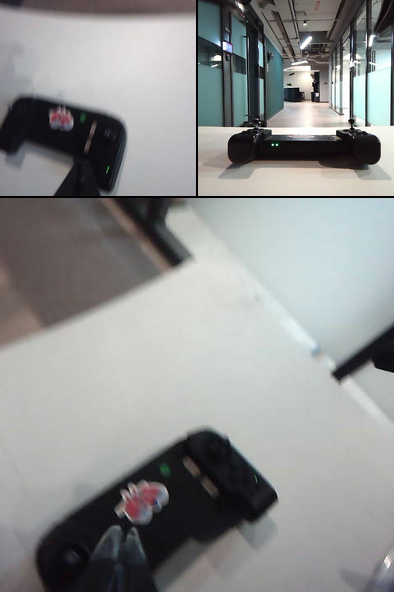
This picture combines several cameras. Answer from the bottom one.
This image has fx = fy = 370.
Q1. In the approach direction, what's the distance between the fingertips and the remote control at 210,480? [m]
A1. 0.219m.

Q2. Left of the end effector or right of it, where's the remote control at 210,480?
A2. Right.

